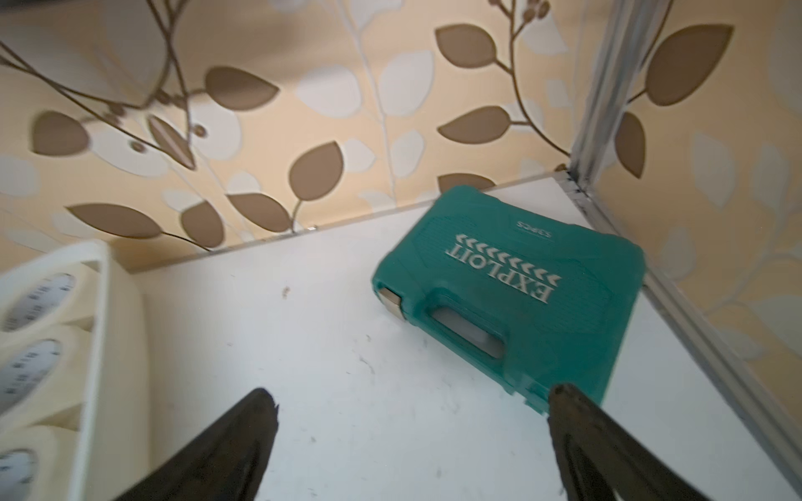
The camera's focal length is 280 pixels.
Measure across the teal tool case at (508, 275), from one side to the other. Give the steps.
Real size ~ 18.5 cm
Opposite edges: (477, 369), (530, 211)
Size in the image = sqrt((530 - 477)**2 + (369 - 211)**2) = 167 px
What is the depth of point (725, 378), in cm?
25.9
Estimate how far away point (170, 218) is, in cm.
42.6
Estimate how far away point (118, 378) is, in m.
0.282
